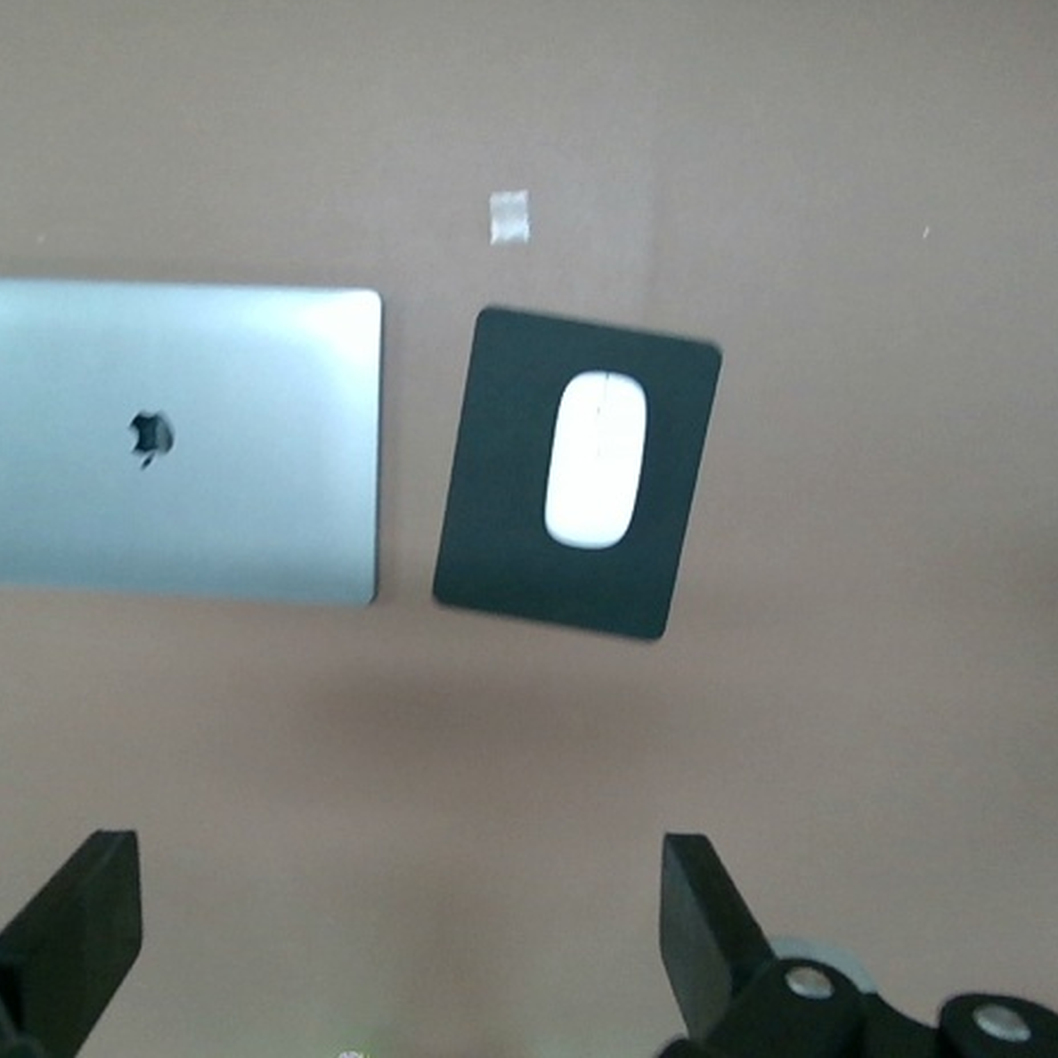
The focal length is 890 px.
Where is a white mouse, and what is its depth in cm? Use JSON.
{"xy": [596, 464], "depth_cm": 59.5}
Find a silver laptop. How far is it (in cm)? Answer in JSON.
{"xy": [156, 436], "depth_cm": 60.0}
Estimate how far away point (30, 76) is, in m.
0.577
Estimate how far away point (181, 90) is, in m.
0.573
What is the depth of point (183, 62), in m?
0.570
